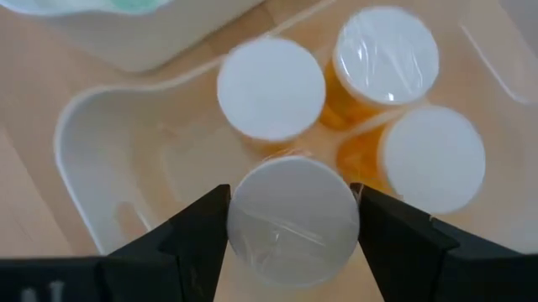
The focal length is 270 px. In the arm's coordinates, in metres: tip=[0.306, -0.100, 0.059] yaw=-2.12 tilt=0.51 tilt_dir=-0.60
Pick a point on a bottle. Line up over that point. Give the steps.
Bottle: at (293, 220)
Going straight down, the gripper lands at: (293, 195)
Error right in the image ≈ -0.003 m
Error up in the image ≈ -0.007 m
Image right, in the arm's axes = (cos(yaw), sin(yaw)) = (cos(-2.12), sin(-2.12)) = (-0.522, -0.853)
Image up, in the arm's axes = (-sin(yaw), cos(yaw)) = (0.853, -0.522)
Move = error right × image right + error up × image up = -0.003 × (-0.522, -0.853) + (-0.007) × (0.853, -0.522) = (-0.004, 0.006) m
Goal = tip + move = (0.306, -0.100) + (-0.004, 0.006) = (0.302, -0.094) m
Length of the move = √((-0.004)² + 0.006²) = 0.007 m
Lined up to begin with (within 0.02 m)? 0.007 < 0.02, so yes
